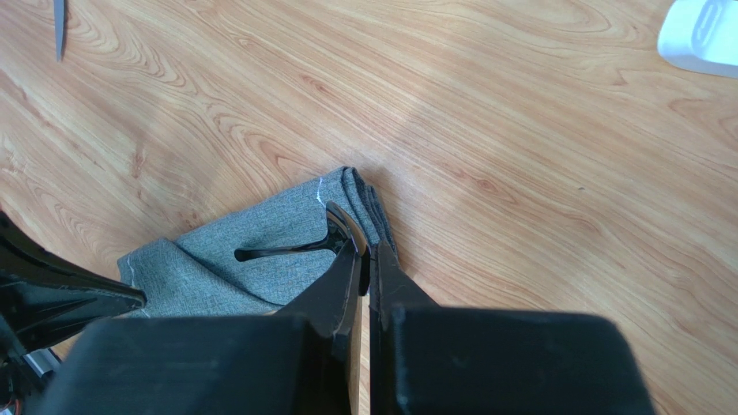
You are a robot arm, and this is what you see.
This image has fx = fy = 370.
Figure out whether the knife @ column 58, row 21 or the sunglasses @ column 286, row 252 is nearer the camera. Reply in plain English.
That's the sunglasses.
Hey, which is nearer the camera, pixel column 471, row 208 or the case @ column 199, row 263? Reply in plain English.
It looks like pixel column 471, row 208 is nearer.
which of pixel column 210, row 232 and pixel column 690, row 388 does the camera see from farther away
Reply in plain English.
It's pixel column 210, row 232.
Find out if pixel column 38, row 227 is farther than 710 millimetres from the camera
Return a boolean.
False
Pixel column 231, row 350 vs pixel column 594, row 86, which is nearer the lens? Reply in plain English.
Pixel column 231, row 350 is the nearer one.
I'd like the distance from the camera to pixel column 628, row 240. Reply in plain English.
About 219 millimetres.
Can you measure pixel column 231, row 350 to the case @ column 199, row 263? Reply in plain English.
Just about 324 millimetres.
